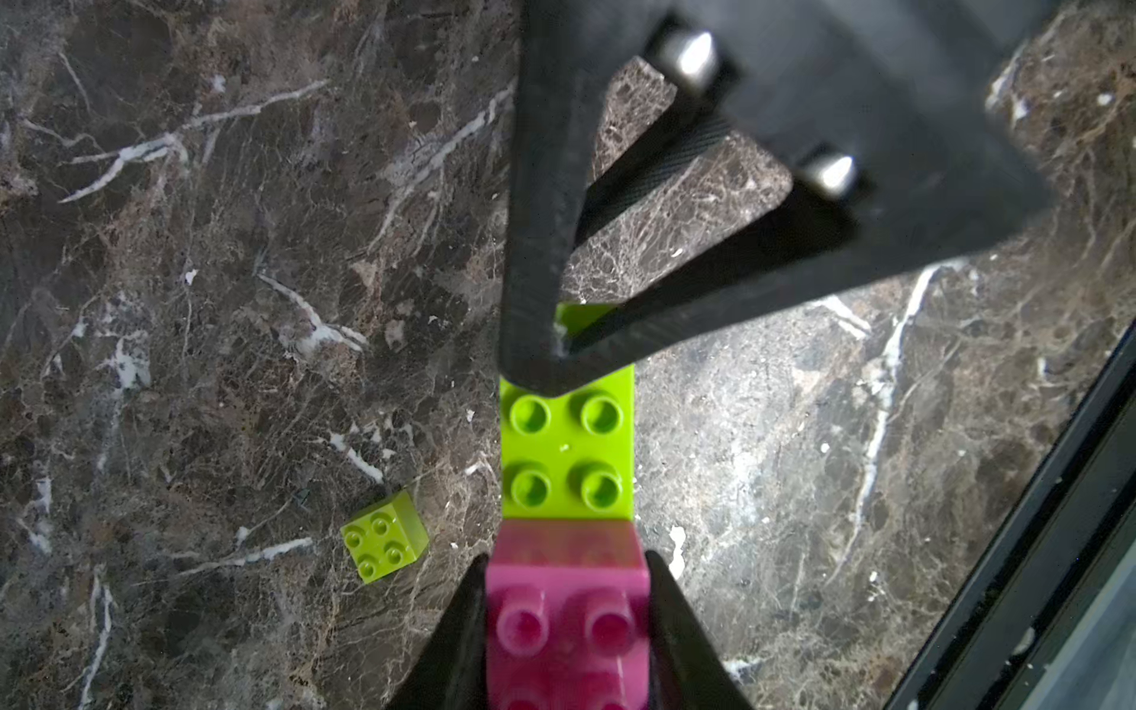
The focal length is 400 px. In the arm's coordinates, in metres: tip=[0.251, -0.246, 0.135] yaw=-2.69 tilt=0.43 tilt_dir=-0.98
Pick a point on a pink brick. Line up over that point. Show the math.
Pink brick: pixel (565, 575)
Going straight down, the gripper lands at: (558, 570)
Offset right in the image ≈ 0.003 m
Offset up in the image ≈ 0.009 m
Image right, in the arm's axes = (cos(yaw), sin(yaw)) = (cos(-2.69), sin(-2.69)) = (-0.900, -0.436)
Image up, in the arm's axes = (-sin(yaw), cos(yaw)) = (0.436, -0.900)
Move = offset right · image right + offset up · image up = 0.003 · (-0.900, -0.436) + 0.009 · (0.436, -0.900) = (0.001, -0.009) m
Goal = tip + move = (0.251, -0.246) + (0.001, -0.009) = (0.252, -0.255) m
Distance to move = √(0.001² + (-0.009)²) = 0.009 m
Lined up to begin with (within 0.02 m)? 0.009 < 0.02, so yes
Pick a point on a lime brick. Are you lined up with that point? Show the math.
Lime brick: pixel (384, 533)
Going straight down, the gripper lands at: (558, 570)
Offset right in the image ≈ -0.095 m
Offset up in the image ≈ -0.045 m (measured in the arm's xy plane; from this camera angle, the point appears above the landing spot)
Image right, in the arm's axes = (cos(yaw), sin(yaw)) = (cos(-2.69), sin(-2.69)) = (-0.900, -0.436)
Image up, in the arm's axes = (-sin(yaw), cos(yaw)) = (0.436, -0.900)
Move = offset right · image right + offset up · image up = -0.095 · (-0.900, -0.436) + (-0.045) · (0.436, -0.900) = (0.066, 0.082) m
Goal = tip + move = (0.251, -0.246) + (0.066, 0.082) = (0.317, -0.164) m
Distance to move = √(0.066² + 0.082²) = 0.105 m
Lined up (within 0.02 m)? 0.105 ≥ 0.02, so no
